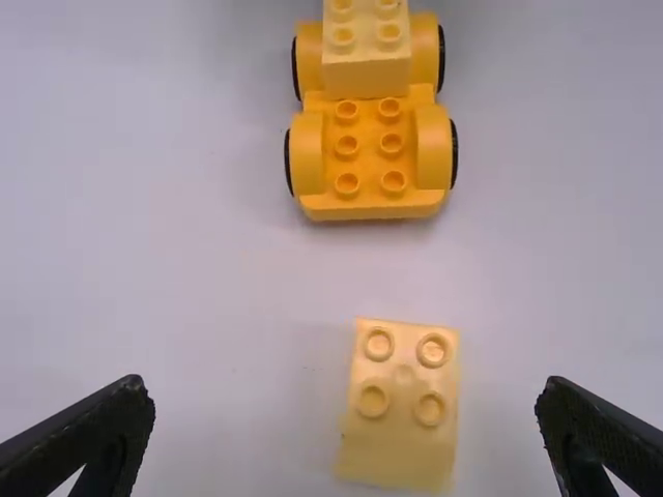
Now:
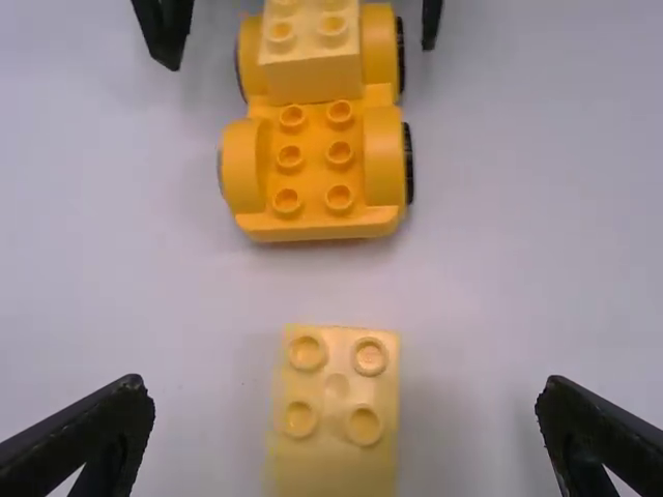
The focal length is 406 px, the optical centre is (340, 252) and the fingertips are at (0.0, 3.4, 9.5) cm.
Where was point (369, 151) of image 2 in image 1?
[421, 143]
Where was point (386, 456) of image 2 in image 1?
[450, 436]
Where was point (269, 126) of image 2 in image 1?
[327, 118]
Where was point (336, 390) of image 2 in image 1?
[405, 378]
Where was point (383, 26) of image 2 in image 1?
[427, 33]
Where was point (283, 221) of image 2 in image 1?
[343, 201]
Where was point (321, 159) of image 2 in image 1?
[374, 148]
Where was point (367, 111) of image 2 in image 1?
[418, 109]
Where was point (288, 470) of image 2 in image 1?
[362, 446]
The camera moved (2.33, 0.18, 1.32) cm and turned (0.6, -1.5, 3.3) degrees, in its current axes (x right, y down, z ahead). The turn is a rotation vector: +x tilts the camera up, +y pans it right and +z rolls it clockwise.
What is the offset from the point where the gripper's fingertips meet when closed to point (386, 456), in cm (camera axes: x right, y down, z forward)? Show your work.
In image 1: (450, 436)
Lens distortion: small
Corrected for the turn = (450, 436) rotated by (-0.6, 1.5, -3.3) degrees = (473, 436)
Disparity in x = 473 - 386 = 87 px
Pixels from centre = 473 - 340 = 133 px
Depth = (focal length * move right - pixels from centre * move ahead) / disparity = (406 * 2.33 - 133 * 1.32) / 87 = (945.98 - 175.56) / 87 = 770.42 / 87 = 8.9 cm
Right of the camera = (x - centre x) * depth / focal length = (386 - 340) * 8.9 / 406 = 1.0 cm
Down from the camera = (y - centre y) * depth / focal length = (456 - 252) * 8.9 / 406 = 4.5 cm
Offset = (right, down, depth) - fingertips = (1.0, 4.5, 8.9) - (0.0, 3.4, 9.5) = (1.0, 1.1, -0.6) cm
Between the fingers? yes
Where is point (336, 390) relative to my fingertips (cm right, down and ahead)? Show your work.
In image 1: (405, 378)
Lens distortion: small
Corrected for the turn = (405, 378) rotated by (-0.6, 1.5, -3.3) degrees = (424, 379)
Disparity in x = 424 - 336 = 88 px
Pixels from centre = 424 - 340 = 84 px
Depth = (focal length * move right - pixels from centre * move ahead) / disparity = (406 * 2.33 - 84 * 1.32) / 88 = (945.98 - 110.88) / 88 = 835.1 / 88 = 9.5 cm
Right of the camera = (x - centre x) * depth / focal length = (336 - 340) * 9.5 / 406 = -0.1 cm
Down from the camera = (y - centre y) * depth / focal length = (390 - 252) * 9.5 / 406 = 3.2 cm
Offset = (right, down, depth) - fingertips = (-0.1, 3.2, 9.5) - (0.0, 3.4, 9.5) = (-0.1, -0.2, 0.0) cm
Between the fingers? yes
